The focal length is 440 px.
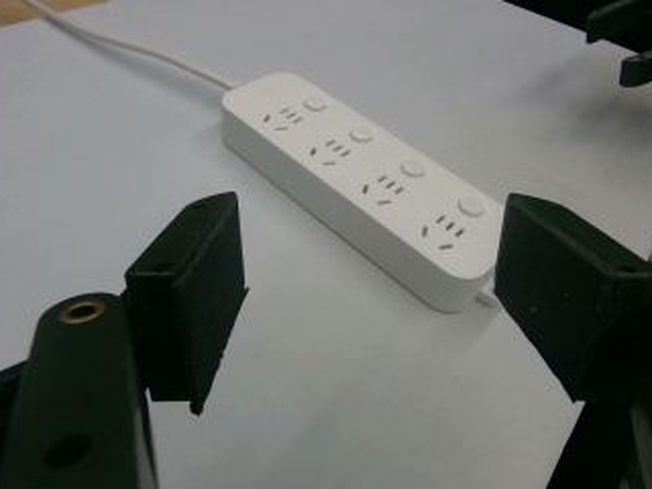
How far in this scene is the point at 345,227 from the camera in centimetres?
25.7

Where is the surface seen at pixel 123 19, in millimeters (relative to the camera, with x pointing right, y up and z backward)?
(-187, 208, -413)

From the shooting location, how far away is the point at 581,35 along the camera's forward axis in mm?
510

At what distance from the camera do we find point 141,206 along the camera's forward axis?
26.7cm

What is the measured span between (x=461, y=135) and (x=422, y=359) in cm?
20.4

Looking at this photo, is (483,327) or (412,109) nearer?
(483,327)

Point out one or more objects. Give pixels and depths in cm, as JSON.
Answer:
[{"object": "power strip", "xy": [365, 174], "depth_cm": 25.9}]

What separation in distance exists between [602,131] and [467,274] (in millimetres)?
259

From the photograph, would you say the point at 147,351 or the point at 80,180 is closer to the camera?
the point at 147,351

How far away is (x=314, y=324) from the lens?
22.6 centimetres

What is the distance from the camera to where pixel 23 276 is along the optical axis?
8.99 inches

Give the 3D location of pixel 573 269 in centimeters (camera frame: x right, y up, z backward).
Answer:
(4.5, -0.5, -7.9)

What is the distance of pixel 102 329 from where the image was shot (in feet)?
0.225

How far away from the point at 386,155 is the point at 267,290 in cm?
11.0

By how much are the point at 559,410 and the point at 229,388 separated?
157 mm

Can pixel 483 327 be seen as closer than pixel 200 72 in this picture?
Yes

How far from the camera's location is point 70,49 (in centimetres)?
36.8

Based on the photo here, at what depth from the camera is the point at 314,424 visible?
0.635 feet
